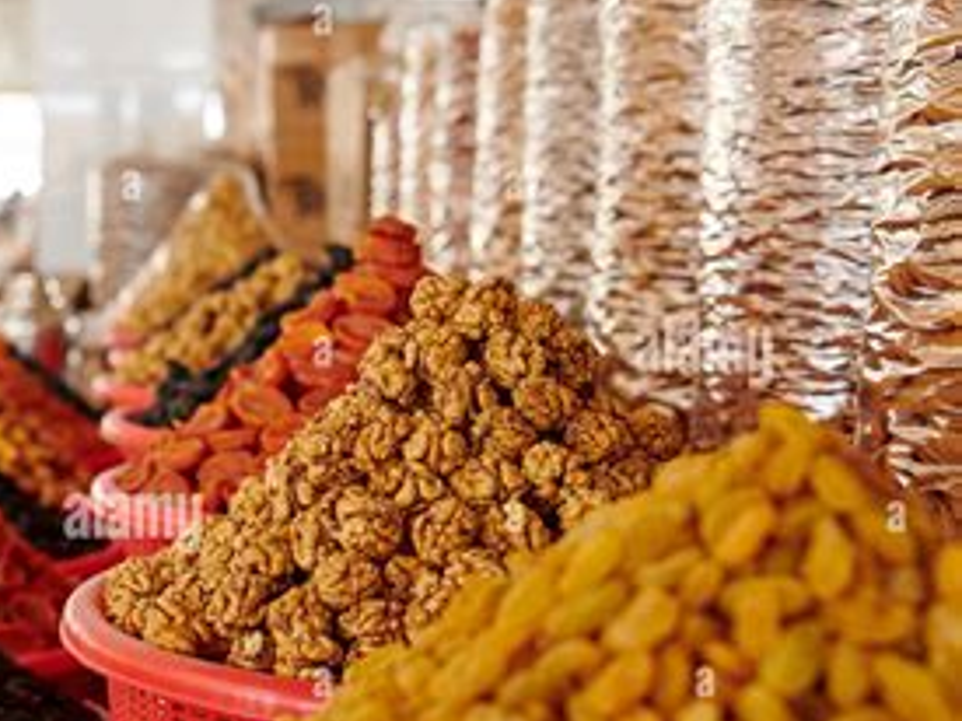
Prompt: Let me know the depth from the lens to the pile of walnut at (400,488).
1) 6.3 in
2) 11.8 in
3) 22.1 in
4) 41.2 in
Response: 4)

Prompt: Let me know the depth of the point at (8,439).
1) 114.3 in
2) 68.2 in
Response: 2)

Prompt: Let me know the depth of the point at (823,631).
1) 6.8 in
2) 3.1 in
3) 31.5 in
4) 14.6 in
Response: 3)

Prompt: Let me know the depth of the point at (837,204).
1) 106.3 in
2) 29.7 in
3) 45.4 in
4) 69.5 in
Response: 3)

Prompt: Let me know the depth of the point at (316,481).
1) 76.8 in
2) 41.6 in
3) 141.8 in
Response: 2)

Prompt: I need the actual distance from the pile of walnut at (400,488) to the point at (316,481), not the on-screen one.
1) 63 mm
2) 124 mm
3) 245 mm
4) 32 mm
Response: 4)

